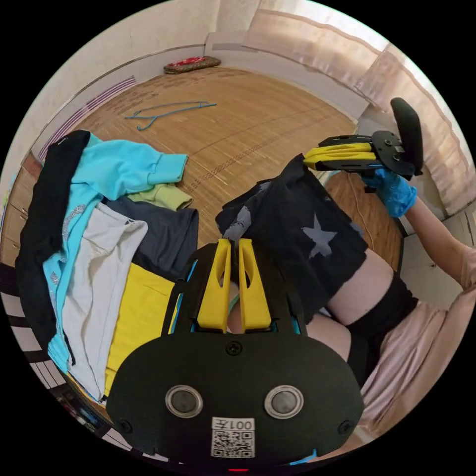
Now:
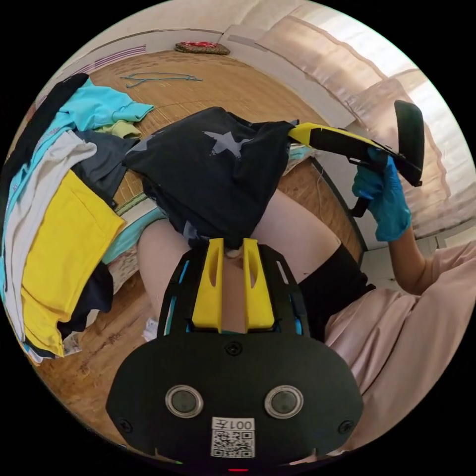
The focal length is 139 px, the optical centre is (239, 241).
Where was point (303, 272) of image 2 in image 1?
[365, 309]
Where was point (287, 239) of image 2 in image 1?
[355, 285]
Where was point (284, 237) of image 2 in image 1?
[352, 284]
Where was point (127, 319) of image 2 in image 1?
hidden
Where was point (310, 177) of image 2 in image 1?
[340, 172]
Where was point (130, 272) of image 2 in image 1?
hidden
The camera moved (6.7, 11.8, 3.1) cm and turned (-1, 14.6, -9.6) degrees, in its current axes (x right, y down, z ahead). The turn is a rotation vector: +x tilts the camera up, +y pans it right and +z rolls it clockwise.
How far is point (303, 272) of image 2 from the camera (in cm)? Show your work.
In image 1: (365, 309)
Lens distortion: too large to triangulate
Depth by eye: about 22.0 cm
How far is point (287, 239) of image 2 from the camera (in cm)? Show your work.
In image 1: (355, 285)
Lens distortion: too large to triangulate
Depth by eye: about 22.8 cm
